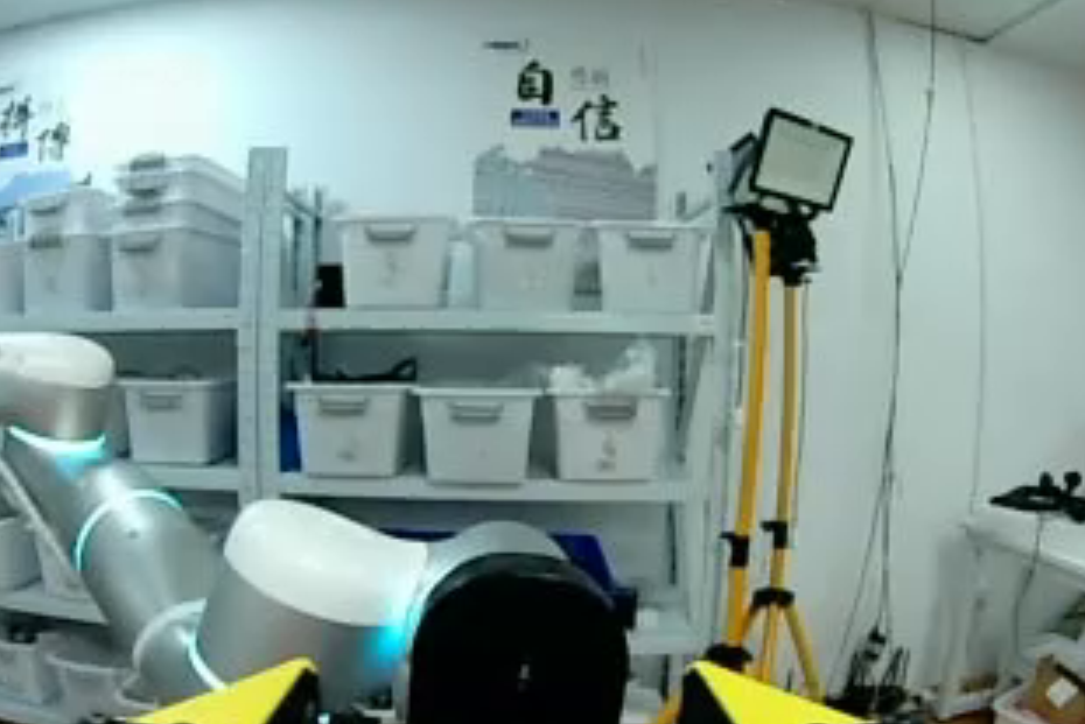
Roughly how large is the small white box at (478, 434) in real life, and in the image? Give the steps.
Actual size ≈ 24.8 cm
Endpoints: (426, 432), (531, 437)
Size in the image = √((531 - 426)² + (437 - 432)²) = 105 px
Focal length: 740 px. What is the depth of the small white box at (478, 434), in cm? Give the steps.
Depth = focal length × actual size / size in the image = 740 × 24.8 / 105 = 174.8 cm
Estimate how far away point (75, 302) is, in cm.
180.0
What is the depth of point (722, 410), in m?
1.789
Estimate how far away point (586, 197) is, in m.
2.303
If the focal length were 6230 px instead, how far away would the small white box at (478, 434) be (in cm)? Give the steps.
Depth = focal length × actual size / size in the image = 6230 × 24.8 / 105 = 1471.5 cm
